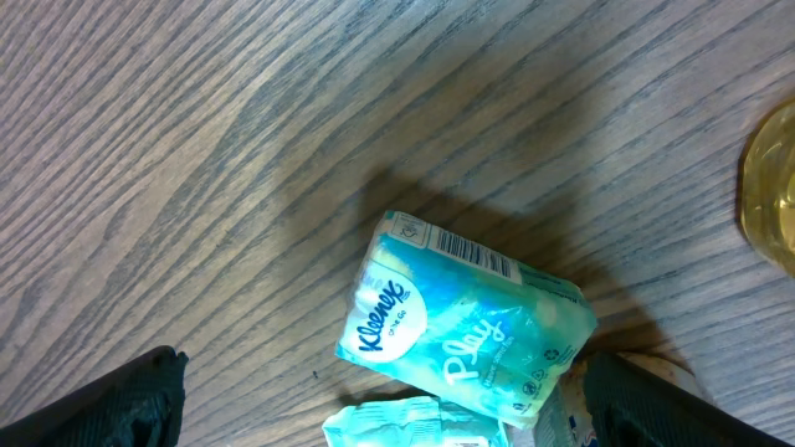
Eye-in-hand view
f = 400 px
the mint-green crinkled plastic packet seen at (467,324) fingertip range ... 0.040 m
